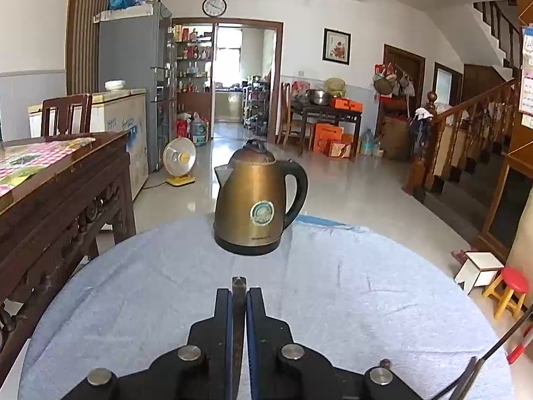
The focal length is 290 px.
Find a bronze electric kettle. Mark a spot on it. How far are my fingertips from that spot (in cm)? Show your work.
Where the fingertips would meet: at (234, 298), depth ≈ 13.1 cm
Bronze electric kettle: at (251, 219), depth ≈ 58.4 cm
Ahead = object depth − fingertip depth = 58.4 − 13.1 = 45.3 cm
Right of the fingertips ≈ 3.4 cm
Down from the fingertips ≈ -4.2 cm
Total distance = √(ahead² + right² + down²) = √(45.3² + 3.4² + (-4.2)²) = 45.6 cm
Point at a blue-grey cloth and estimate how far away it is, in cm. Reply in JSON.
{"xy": [355, 295], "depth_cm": 50.9}
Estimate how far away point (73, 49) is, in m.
1.859
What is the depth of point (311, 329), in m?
0.435
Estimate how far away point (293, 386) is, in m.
0.071
